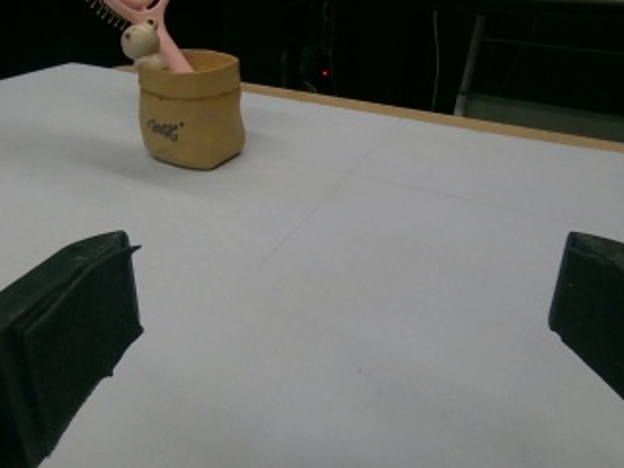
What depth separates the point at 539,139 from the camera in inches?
17.33

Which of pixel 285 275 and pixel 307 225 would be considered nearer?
pixel 285 275

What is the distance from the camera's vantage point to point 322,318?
206 mm

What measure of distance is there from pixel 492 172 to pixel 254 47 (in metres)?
1.387

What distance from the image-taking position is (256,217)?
0.280 meters

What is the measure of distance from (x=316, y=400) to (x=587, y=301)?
0.116 metres

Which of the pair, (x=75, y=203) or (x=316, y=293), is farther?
(x=75, y=203)

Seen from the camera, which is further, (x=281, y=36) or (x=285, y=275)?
(x=281, y=36)

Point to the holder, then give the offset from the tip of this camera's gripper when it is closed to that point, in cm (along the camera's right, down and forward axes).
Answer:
(190,108), offset (-9.6, -9.8, 19.4)

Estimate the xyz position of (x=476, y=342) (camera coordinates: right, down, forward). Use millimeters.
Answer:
(76, 50, 195)

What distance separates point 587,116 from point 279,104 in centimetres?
141.3

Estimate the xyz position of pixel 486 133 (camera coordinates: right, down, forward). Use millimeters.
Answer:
(169, -98, 413)

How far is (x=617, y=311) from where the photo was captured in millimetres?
74

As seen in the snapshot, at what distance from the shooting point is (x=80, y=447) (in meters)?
0.151

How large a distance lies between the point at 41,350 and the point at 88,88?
554mm

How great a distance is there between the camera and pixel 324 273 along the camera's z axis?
0.234 meters

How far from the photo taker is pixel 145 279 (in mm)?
227

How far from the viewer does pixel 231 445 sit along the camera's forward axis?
15.3 centimetres
